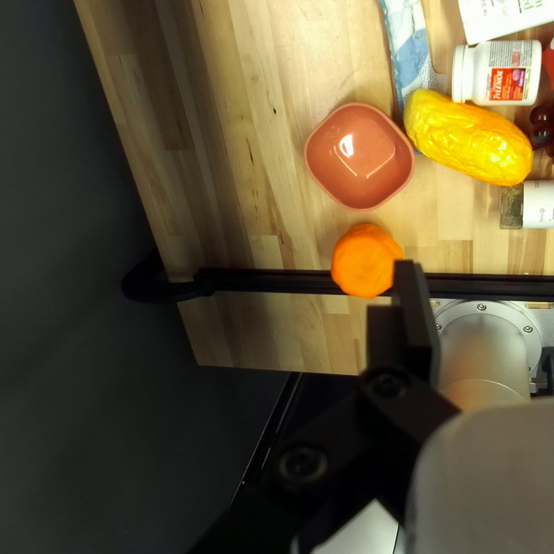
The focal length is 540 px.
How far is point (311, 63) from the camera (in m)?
0.49
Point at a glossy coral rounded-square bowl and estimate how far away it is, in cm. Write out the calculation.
Pixel: (357, 146)
Opposite edges: (324, 119), (394, 194)
Span in pixels = √((394 − 324)² + (194 − 119)²) = 103 px
Physical span ≈ 9.5 cm
Depth = focal length × physical span / span in pixels = 540 × 9.5 / 103 = 49.8 cm
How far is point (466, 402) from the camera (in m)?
0.46
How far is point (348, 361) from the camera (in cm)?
68.4
